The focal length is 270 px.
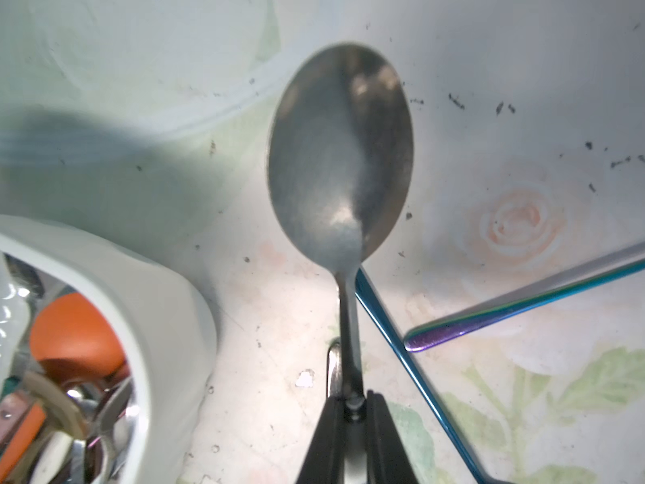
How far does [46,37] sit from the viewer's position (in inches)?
7.33

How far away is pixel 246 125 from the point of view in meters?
0.162

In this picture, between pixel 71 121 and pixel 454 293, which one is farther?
pixel 71 121

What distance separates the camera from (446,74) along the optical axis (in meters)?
0.141

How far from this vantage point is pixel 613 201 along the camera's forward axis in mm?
127

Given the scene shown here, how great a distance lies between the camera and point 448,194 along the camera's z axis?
0.468ft

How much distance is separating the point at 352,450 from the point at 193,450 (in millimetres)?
158

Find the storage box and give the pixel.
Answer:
(159, 302)

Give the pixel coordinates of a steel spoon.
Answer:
(340,155)

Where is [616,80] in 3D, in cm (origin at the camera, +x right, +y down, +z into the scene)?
(14.9, -7.7, 12.5)

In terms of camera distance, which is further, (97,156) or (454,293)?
(97,156)

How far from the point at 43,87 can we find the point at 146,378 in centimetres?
19.3

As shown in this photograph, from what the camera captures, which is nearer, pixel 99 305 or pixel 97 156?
pixel 99 305

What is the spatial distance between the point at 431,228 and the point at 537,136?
0.070 meters

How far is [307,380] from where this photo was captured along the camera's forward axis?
160 mm

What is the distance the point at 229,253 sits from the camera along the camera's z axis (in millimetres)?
166

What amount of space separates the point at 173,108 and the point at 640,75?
251 millimetres

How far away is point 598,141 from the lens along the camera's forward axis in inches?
5.03

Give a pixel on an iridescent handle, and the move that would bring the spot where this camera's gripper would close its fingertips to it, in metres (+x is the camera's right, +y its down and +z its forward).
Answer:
(544, 302), offset (0.110, -0.023, 0.042)

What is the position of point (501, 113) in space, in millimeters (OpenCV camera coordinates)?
(95, -63, 136)
